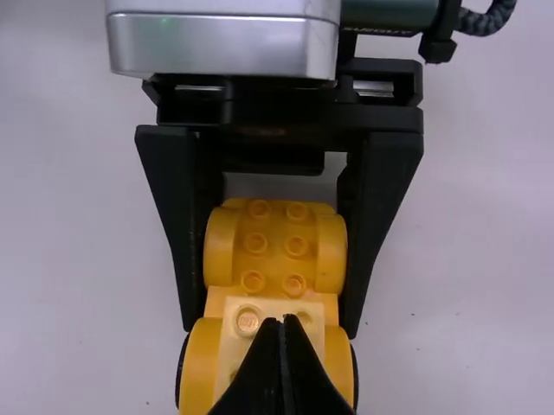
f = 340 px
closer one (the spot at pixel <517, 86>, the spot at pixel <43, 284>)	spot at pixel <43, 284>
the spot at pixel <460, 212> camera range (mm)	180
the spot at pixel <114, 243> z-depth (mm)	163
real distance the spot at pixel <357, 91> to the spot at pixel <137, 188> (mm)	123
range the spot at pixel <43, 284> to the spot at pixel <114, 243> (mm)	34
3D distance between the spot at pixel <460, 212> and the spot at pixel <352, 200> (mm)	94
farther target (the spot at pixel <357, 91>, the spot at pixel <137, 188>)	spot at pixel <137, 188>
